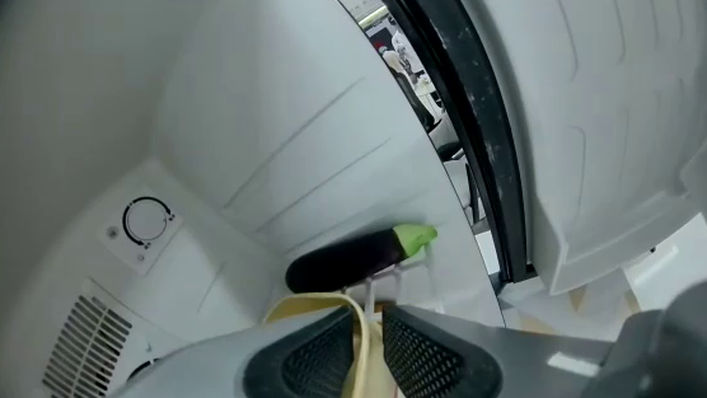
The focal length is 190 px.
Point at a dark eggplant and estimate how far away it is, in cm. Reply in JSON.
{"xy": [349, 261], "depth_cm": 16.7}
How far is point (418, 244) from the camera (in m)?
0.154
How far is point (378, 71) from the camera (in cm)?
9.9
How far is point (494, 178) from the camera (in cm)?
13.3
